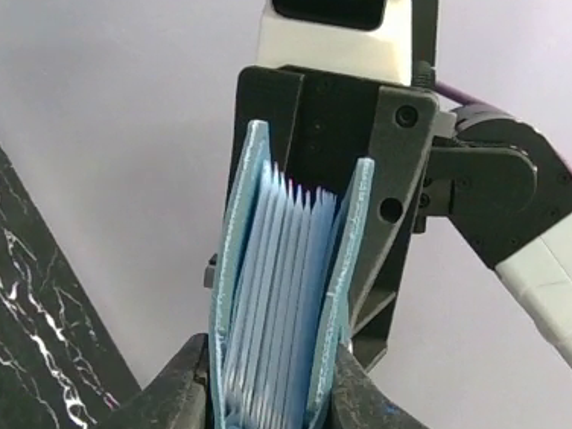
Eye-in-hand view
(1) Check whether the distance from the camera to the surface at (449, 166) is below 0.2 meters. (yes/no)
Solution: no
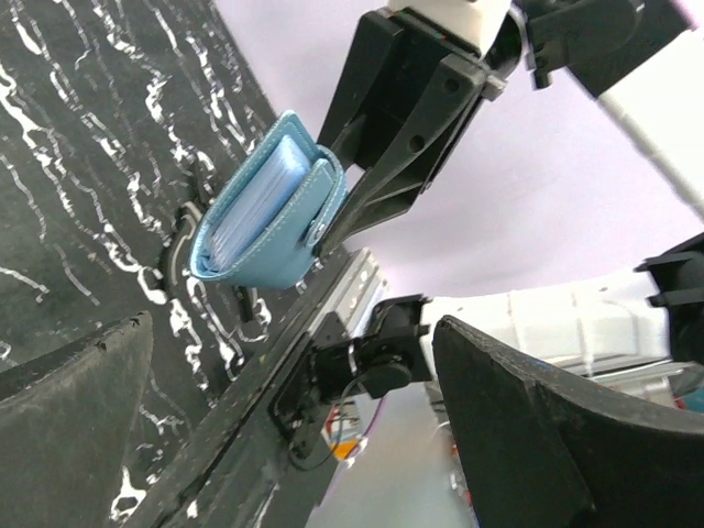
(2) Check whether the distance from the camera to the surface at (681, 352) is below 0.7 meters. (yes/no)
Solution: yes
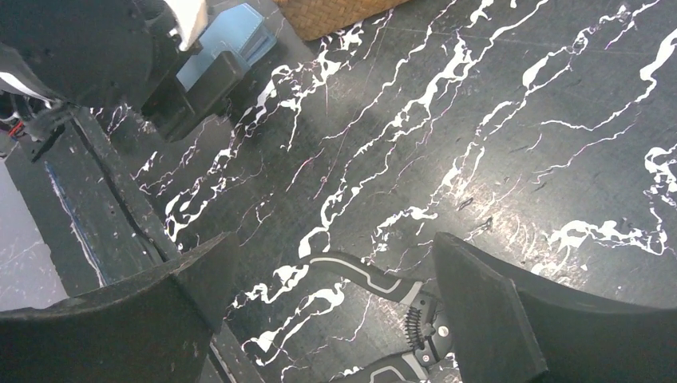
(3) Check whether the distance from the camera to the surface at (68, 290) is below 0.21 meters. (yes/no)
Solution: no
